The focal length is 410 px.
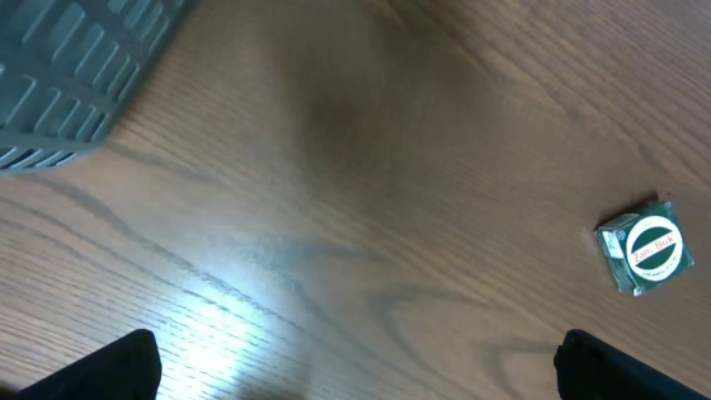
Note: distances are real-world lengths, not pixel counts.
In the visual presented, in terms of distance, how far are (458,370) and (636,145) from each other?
26.2cm

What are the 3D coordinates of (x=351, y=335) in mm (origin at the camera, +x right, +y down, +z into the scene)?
(-4, 112, 337)

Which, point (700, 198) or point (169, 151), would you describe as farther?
point (700, 198)

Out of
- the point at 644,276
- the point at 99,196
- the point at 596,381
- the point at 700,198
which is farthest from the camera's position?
the point at 700,198

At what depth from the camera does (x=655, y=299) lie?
380 millimetres

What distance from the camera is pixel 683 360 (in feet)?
1.259

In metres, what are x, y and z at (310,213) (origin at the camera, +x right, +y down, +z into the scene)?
(-0.036, 0.011, 0.333)

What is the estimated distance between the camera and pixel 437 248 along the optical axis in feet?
1.144

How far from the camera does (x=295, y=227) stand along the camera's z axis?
33.1cm

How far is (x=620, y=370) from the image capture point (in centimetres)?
7.2

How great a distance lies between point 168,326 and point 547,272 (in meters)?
0.322

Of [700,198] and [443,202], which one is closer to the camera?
[443,202]

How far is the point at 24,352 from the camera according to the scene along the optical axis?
0.989 feet

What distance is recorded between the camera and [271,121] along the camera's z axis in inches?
12.95

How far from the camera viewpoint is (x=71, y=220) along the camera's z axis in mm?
307

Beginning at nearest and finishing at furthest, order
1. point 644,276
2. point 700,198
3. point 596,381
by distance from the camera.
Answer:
1. point 596,381
2. point 644,276
3. point 700,198

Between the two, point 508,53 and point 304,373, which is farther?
point 508,53

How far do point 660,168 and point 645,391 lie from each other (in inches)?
15.73

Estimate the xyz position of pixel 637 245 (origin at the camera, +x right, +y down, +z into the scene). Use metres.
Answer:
(0.242, 0.039, 0.349)

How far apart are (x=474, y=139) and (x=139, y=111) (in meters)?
0.270

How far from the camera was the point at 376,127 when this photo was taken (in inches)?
13.46

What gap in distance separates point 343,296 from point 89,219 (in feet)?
0.668

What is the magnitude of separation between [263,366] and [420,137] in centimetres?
22.7
